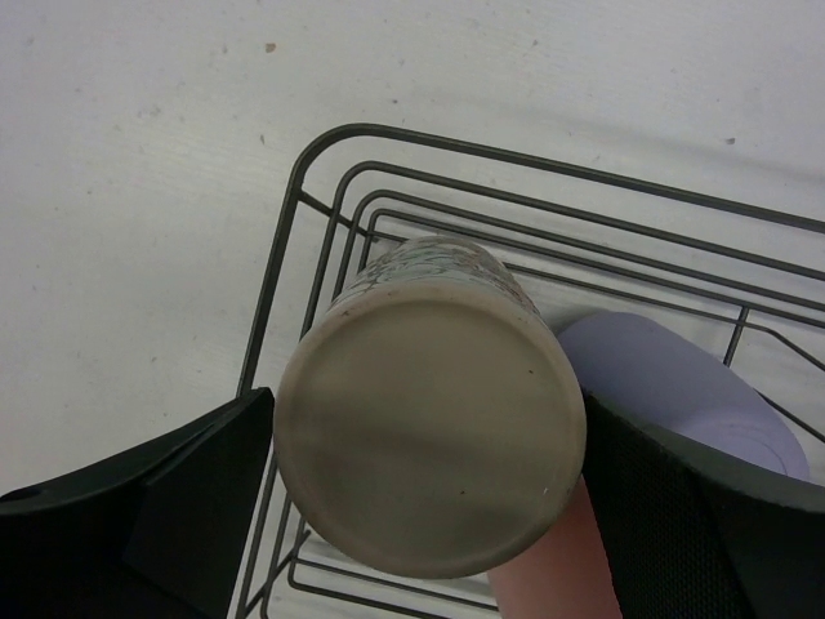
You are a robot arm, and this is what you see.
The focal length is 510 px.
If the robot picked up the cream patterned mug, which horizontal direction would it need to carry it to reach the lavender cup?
Right

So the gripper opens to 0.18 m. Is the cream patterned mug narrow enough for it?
Yep

